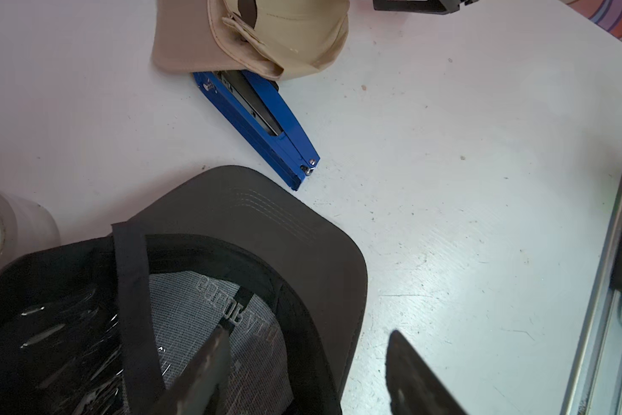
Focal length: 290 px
**A scanner reads this picture one horizontal line at a time, beginning with the bottom line. Which of the strap near (140, 356) or the beige baseball cap near (205, 38) does it reach first?**
The strap

**If the camera pans right, does the beige baseball cap near (205, 38) leave the frame earlier or later than whatever is at the centre right now?**
Earlier

**In standard image coordinates, where y grows downward, which of the beige baseball cap near (205, 38) or the strap near (140, 356) has the larger y value?**
The strap

**Would a depth camera at this viewpoint give the beige baseball cap near (205, 38) a lesser depth reading than the strap near (140, 356)?**
No

